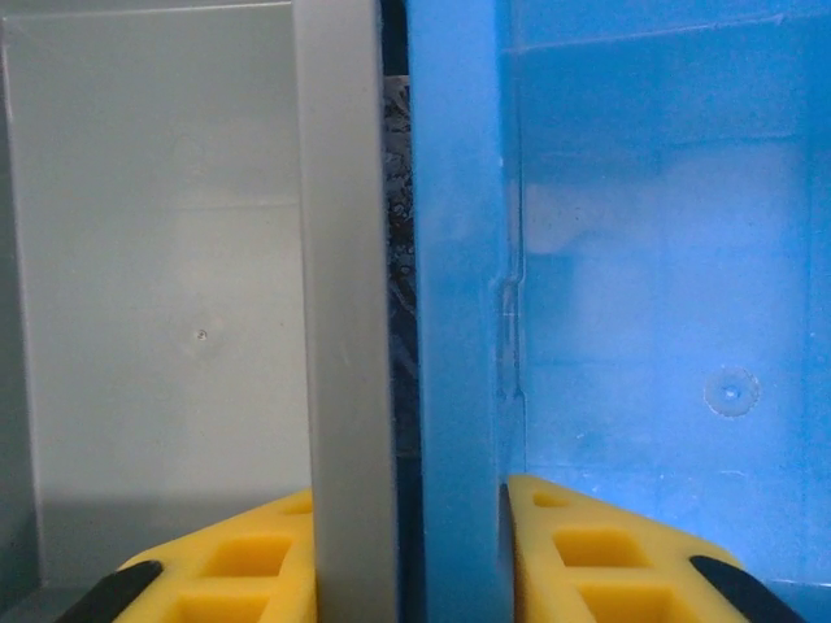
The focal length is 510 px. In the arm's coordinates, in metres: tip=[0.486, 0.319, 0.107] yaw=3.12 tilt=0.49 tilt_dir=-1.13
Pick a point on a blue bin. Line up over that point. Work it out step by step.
Blue bin: pixel (621, 158)
Where the gripper would land: (423, 503)
Gap right in the image ≈ 0.046 m
Gap up in the image ≈ 0.081 m
Image right, in the arm's axes = (cos(yaw), sin(yaw)) = (cos(3.12), sin(3.12)) = (-1.000, 0.022)
Image up, in the arm's axes = (-sin(yaw), cos(yaw)) = (-0.022, -1.000)
Move = gap right * image right + gap up * image up = 0.046 * (-1.000, 0.022) + 0.081 * (-0.022, -1.000) = (-0.048, -0.080) m
Target = tip + move = (0.486, 0.319) + (-0.048, -0.080) = (0.438, 0.239) m
Distance to move = sqrt((-0.048)^2 + (-0.080)^2) = 0.093 m
Already lined up (within 0.02 m)? 0.093 >= 0.02, so no
